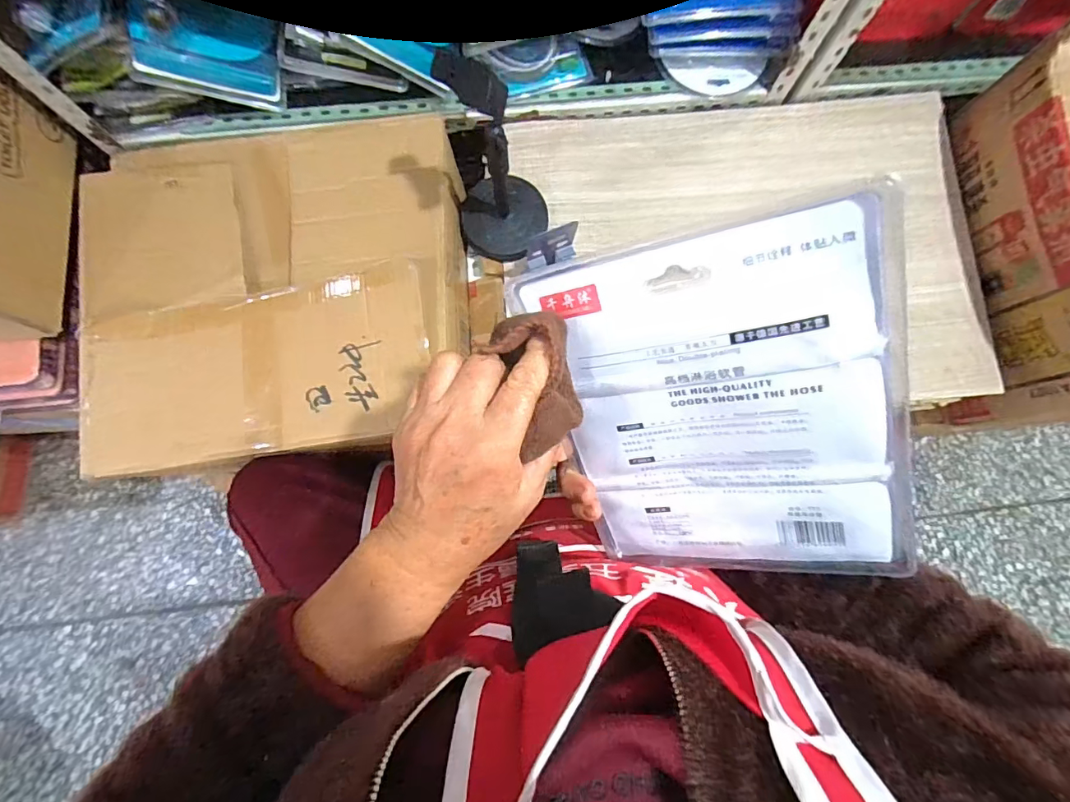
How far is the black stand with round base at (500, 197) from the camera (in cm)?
52.5
